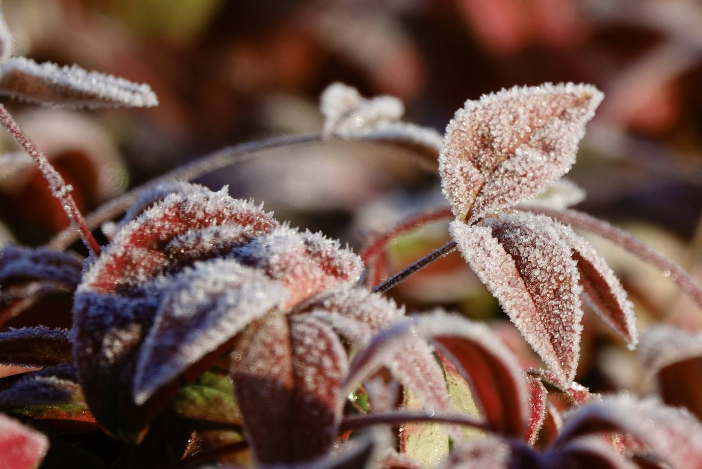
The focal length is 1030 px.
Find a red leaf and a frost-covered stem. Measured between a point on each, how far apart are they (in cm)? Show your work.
Red leaf: pixel (468, 358), depth ≈ 18.0 cm
Frost-covered stem: pixel (410, 418), depth ≈ 17.6 cm
Difference in the image plane ≈ 1.4 cm
Depth difference = 18.0 - 17.6 = 0.4 cm
Straight-line distance = sqrt(difference in the image plane^2 + depth difference^2) = sqrt(1.4^2 + 0.4^2) = 1.5 cm
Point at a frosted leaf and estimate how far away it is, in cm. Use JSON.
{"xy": [165, 227], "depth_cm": 19.2}
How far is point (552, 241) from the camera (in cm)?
19.2
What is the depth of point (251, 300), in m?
0.166
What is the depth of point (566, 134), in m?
0.206
